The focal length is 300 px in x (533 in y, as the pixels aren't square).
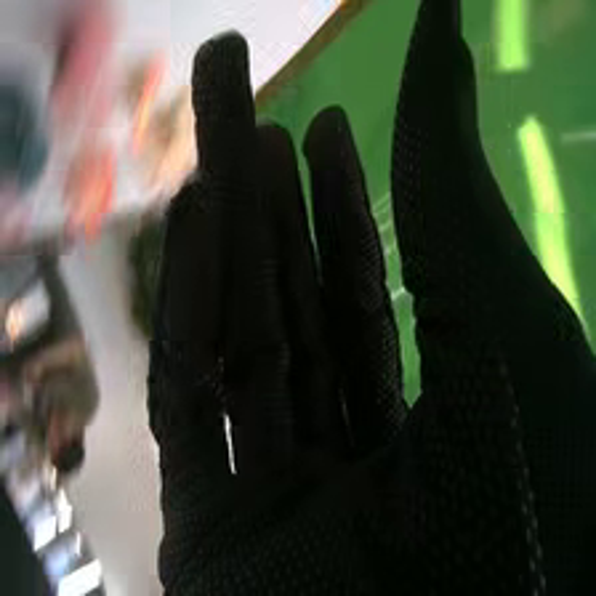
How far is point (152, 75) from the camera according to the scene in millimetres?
219

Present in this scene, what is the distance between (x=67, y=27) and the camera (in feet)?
0.502

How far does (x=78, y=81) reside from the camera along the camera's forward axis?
7.06 inches

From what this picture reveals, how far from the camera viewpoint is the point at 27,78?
0.155 m
